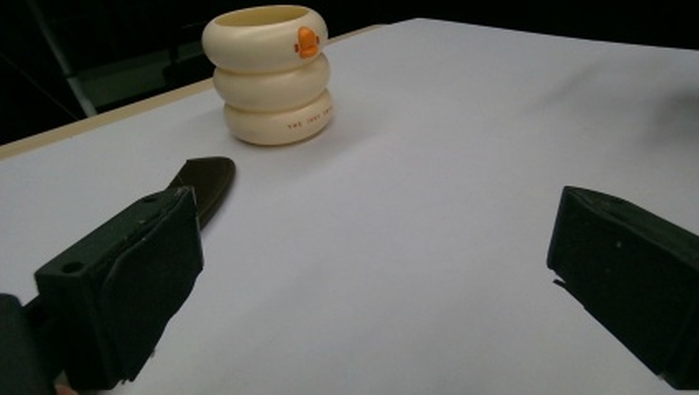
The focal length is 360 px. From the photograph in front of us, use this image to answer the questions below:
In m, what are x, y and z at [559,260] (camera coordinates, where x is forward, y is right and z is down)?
(0.086, 0.051, 0.015)

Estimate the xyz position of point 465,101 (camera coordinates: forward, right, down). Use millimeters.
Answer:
(374, 121, -101)

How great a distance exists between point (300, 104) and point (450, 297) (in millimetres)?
195

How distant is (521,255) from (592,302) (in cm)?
13.7

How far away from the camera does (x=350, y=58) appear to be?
50.2 centimetres

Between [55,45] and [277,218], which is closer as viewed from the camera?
[277,218]

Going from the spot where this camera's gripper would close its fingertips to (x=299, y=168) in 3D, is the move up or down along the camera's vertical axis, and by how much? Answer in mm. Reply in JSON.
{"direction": "up", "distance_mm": 25}

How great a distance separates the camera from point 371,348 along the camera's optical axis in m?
0.167

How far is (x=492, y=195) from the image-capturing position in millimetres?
251

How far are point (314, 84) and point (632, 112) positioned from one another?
0.982 feet

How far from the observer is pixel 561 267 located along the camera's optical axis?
0.283 ft

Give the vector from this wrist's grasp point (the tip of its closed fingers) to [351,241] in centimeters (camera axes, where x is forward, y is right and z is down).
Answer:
(11.1, -0.9, 2.5)

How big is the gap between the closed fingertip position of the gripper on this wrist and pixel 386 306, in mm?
91

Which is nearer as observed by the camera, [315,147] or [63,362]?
[63,362]

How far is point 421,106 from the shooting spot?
1.214 feet

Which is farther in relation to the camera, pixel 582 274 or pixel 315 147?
pixel 315 147

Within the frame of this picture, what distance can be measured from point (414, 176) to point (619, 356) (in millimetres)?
160

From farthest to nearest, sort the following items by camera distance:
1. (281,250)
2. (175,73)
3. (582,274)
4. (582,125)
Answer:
(175,73)
(582,125)
(281,250)
(582,274)

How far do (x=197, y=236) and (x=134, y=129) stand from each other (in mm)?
339

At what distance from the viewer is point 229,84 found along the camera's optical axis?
28.4 cm

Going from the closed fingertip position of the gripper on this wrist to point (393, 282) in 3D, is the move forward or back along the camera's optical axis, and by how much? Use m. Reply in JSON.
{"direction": "forward", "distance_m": 0.085}

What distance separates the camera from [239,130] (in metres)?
0.309

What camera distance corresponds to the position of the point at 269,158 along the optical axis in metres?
0.304

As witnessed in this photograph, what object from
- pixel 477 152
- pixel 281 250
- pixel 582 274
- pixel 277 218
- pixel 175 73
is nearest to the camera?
pixel 582 274

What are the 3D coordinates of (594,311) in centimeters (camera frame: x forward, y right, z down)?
(7.8, 5.4, 2.5)

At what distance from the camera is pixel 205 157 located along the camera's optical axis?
0.999 feet

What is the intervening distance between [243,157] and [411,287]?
0.189m
